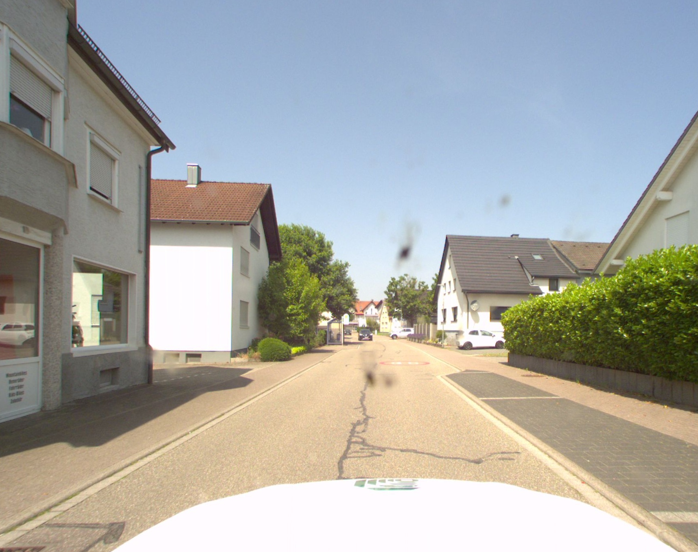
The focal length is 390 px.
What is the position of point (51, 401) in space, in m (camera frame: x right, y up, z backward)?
(-5.06, -2.15, -6.98)

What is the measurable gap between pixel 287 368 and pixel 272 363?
94.9 inches

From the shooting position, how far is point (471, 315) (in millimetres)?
30490

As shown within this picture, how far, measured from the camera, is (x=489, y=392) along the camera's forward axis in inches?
349

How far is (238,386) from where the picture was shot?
34.5ft

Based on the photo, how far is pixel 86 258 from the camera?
341 inches

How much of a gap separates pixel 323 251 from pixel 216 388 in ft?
94.9

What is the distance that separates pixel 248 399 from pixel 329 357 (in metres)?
13.6

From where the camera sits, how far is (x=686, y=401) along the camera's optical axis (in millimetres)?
6993

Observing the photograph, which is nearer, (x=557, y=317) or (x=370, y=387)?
(x=370, y=387)

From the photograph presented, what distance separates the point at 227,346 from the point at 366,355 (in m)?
8.31

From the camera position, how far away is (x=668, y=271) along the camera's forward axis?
22.6 ft

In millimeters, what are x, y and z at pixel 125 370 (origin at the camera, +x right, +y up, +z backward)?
(-5381, -2295, -9855)

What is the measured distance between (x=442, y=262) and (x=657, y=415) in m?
31.6

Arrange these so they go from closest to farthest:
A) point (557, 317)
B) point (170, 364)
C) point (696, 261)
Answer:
point (696, 261) → point (557, 317) → point (170, 364)

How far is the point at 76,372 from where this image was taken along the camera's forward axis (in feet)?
26.3

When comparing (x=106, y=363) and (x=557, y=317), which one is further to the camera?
(x=557, y=317)

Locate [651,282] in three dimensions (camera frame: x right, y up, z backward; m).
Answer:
(5.78, -0.12, -7.11)

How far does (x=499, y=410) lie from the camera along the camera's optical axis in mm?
6950

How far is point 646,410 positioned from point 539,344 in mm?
6395

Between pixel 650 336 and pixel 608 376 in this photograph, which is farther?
pixel 608 376

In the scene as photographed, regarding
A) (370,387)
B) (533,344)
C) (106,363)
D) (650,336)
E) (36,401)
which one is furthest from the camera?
(533,344)

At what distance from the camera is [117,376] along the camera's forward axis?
9563mm
